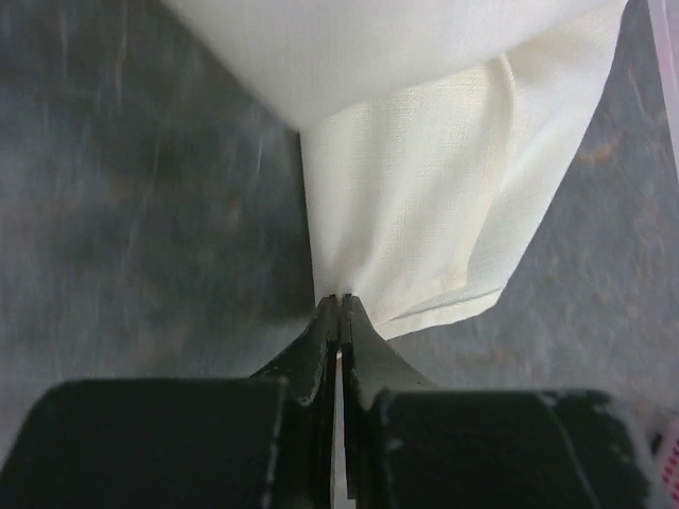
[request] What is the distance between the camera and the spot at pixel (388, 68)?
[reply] 14.3 cm
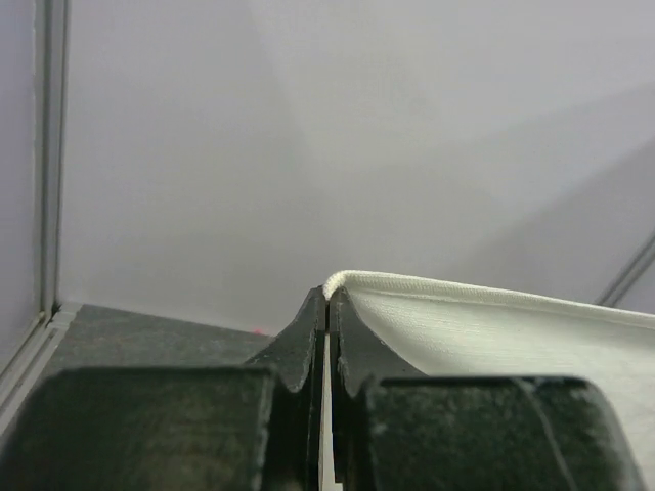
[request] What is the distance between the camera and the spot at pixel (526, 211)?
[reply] 81.9 cm
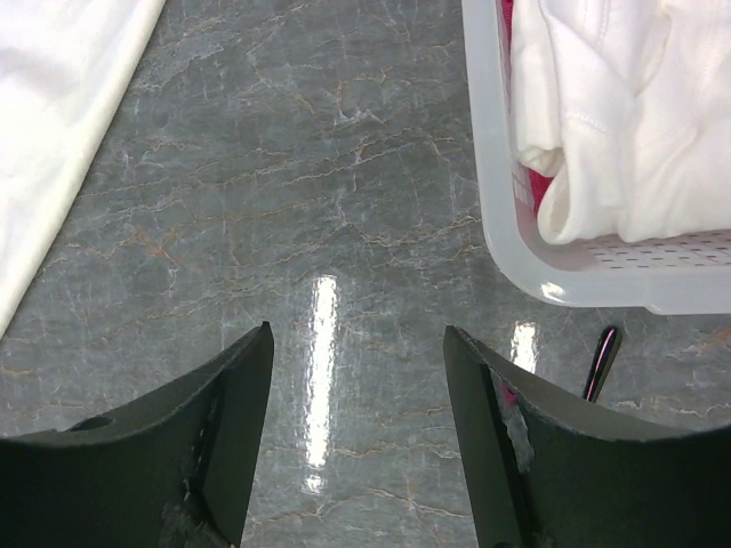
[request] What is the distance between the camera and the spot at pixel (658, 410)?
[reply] 26.6 cm
